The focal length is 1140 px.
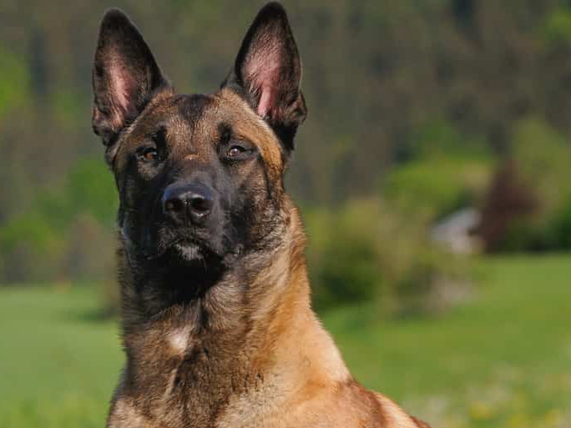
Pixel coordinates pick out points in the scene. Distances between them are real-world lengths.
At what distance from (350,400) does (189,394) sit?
24.3 inches

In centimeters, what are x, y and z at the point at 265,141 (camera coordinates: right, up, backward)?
(-9, 30, -478)

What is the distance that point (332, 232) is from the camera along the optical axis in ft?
129

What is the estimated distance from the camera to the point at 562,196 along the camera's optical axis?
234 ft

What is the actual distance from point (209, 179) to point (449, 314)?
32.7 meters

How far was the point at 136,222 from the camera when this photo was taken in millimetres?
4524

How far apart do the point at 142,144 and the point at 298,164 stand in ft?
244

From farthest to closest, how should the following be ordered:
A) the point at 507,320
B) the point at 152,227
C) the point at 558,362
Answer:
the point at 507,320, the point at 558,362, the point at 152,227

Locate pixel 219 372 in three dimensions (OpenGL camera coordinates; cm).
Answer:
(-25, -60, -425)

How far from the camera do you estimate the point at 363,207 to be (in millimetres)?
38579

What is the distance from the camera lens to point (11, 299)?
48728 mm

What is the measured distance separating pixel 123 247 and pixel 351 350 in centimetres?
2778

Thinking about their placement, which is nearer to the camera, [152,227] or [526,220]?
[152,227]

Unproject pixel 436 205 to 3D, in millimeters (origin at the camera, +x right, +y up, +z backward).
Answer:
(10449, 558, -79824)

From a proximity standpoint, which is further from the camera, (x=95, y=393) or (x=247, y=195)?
(x=95, y=393)

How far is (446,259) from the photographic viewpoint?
3708 cm

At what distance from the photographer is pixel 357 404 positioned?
4.36 meters

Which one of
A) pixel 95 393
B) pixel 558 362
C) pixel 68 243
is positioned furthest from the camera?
pixel 68 243

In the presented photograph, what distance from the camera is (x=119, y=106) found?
502 centimetres

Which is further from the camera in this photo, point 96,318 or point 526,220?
point 526,220

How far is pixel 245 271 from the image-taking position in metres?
4.45

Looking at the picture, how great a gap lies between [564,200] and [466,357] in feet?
146

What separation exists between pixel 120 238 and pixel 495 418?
1281cm
